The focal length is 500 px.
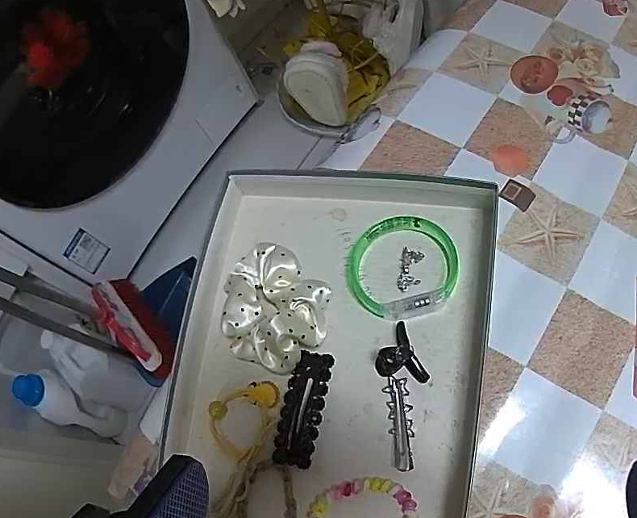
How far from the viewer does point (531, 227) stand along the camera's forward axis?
0.349 m

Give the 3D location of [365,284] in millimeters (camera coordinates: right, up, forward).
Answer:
(34, -18, 359)

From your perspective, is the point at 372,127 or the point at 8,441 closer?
the point at 372,127

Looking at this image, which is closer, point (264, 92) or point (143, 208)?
point (143, 208)

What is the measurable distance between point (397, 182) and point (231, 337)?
169 millimetres

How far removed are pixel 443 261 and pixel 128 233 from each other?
2.874 feet

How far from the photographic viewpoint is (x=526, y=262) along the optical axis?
34.0 centimetres

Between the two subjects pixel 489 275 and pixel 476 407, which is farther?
pixel 489 275

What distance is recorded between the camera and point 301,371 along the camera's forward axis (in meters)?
0.339

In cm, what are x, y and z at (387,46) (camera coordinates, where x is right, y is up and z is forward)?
(13.0, 46.0, 99.5)

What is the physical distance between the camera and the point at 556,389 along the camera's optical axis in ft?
0.980

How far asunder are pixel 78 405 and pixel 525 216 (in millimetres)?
919

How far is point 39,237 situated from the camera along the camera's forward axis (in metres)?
0.861

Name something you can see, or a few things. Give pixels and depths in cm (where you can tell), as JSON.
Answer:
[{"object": "green bangle", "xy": [405, 269]}, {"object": "white dotted scrunchie", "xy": [272, 306], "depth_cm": 33.9}, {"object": "shallow white tray", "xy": [300, 205], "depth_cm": 40.2}, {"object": "pastel bead bracelet", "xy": [364, 485]}]

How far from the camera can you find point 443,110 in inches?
16.11

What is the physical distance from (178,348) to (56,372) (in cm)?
71.0

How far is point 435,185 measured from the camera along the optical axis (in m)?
0.351

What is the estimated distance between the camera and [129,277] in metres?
1.136
